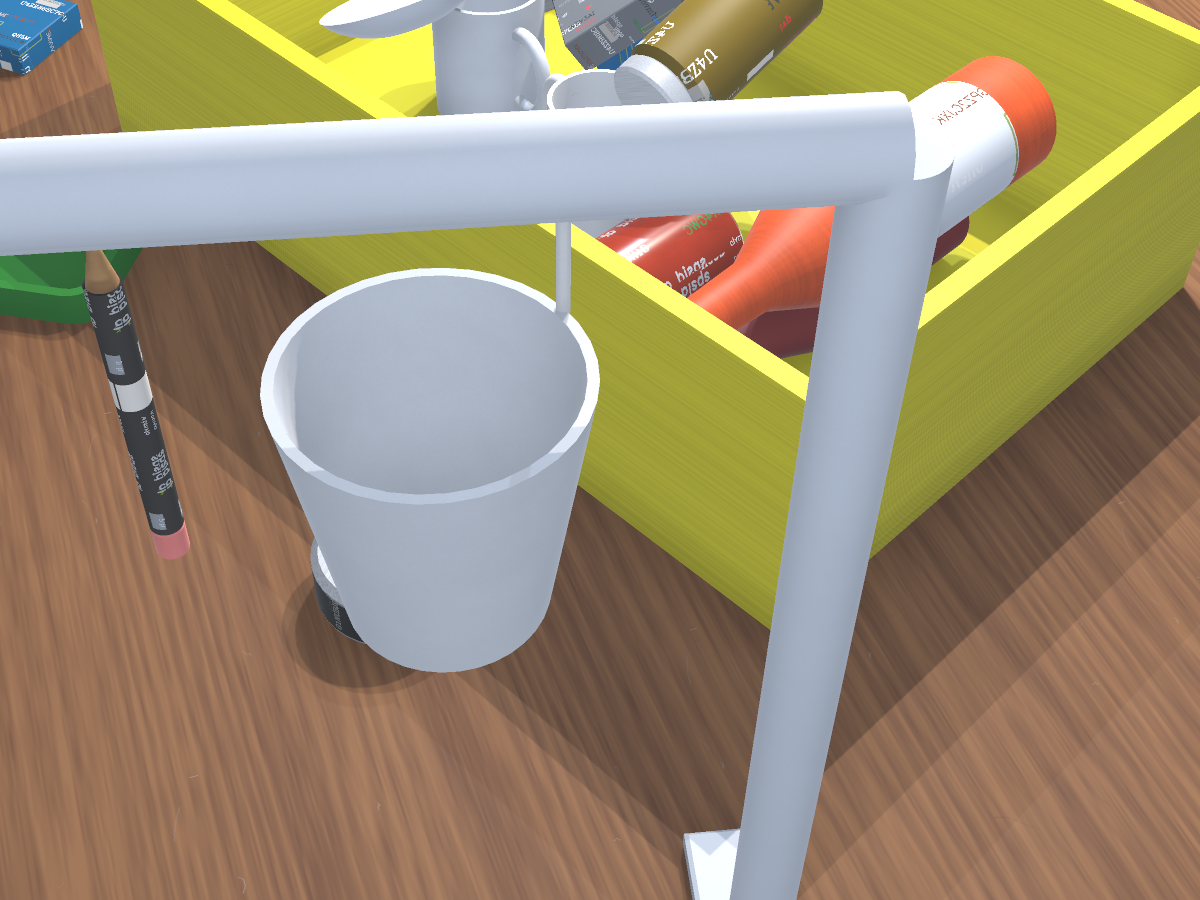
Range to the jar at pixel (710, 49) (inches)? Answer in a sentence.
Measured from the camera, the jar at pixel (710, 49) is 37.9 inches away.

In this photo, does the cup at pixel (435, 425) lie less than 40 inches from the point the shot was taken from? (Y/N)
Y

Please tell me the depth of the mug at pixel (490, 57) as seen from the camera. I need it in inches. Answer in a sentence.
From the lens, the mug at pixel (490, 57) is about 43.5 inches away.

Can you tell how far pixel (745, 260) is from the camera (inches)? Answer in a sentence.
The camera is separated from pixel (745, 260) by 34.9 inches.

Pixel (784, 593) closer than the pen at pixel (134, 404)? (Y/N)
N

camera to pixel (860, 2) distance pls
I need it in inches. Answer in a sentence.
Measured from the camera, pixel (860, 2) is 43.7 inches away.

